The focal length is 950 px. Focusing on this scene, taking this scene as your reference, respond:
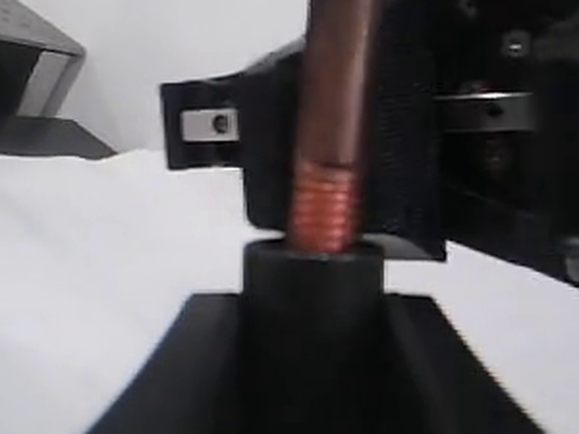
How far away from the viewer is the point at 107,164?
847 mm

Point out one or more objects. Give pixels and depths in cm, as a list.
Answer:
- black sleeve [307,433]: 10.9 cm
- copper bolt [346,51]: 11.2 cm

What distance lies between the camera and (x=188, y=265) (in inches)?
29.19

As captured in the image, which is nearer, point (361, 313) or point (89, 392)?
point (361, 313)

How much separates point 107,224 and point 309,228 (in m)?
0.632

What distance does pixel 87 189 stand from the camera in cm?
77.1

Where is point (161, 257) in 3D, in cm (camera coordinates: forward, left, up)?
(72.9, 9.7, -3.0)

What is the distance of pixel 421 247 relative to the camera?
7.40 inches

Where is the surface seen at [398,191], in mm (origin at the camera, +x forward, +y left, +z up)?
(178, -20, 5)

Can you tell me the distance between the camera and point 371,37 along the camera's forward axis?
113 mm

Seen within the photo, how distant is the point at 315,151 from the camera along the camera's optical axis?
0.114m

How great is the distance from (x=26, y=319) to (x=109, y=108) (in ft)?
1.426

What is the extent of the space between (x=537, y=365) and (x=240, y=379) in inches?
26.83

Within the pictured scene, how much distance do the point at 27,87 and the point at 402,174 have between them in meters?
0.801

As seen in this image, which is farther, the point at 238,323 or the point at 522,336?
the point at 522,336

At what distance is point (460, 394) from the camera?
0.302 feet

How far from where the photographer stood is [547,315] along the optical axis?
0.748 meters

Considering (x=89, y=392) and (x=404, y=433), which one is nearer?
(x=404, y=433)
